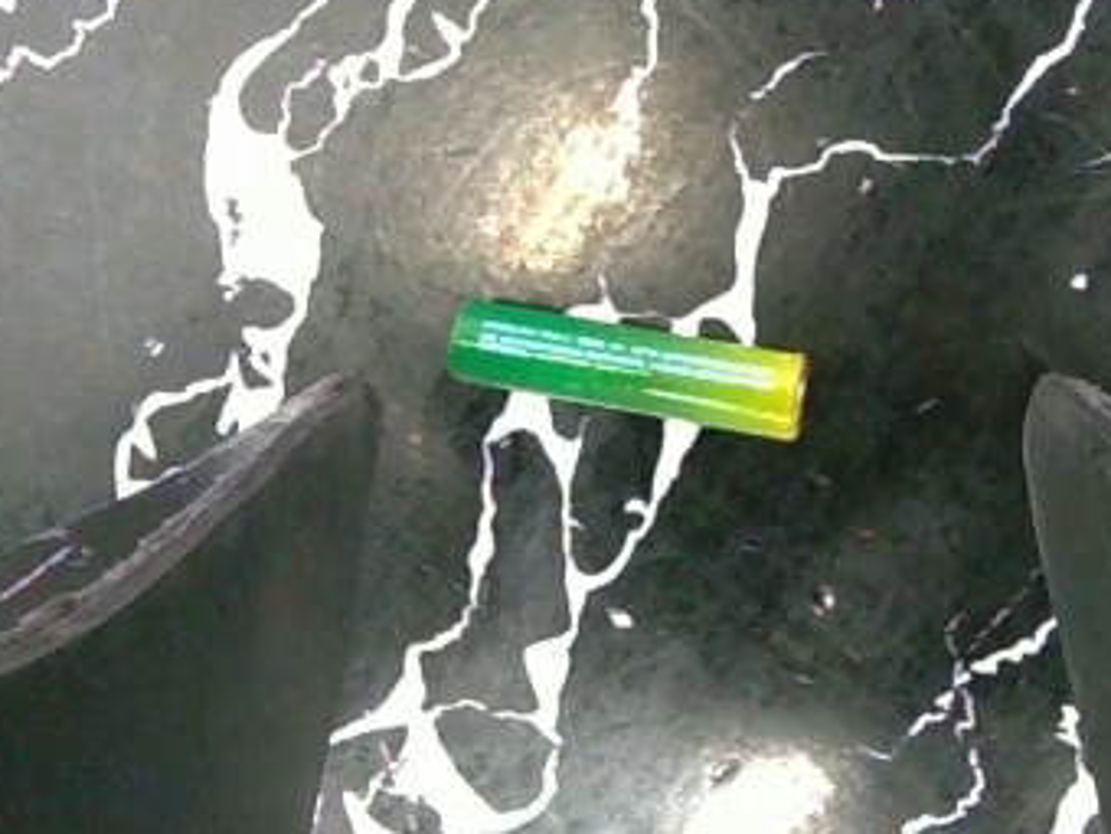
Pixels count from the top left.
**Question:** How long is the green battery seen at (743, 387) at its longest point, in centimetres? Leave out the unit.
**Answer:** 4.3

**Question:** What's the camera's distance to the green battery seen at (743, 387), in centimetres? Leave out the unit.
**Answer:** 14.9

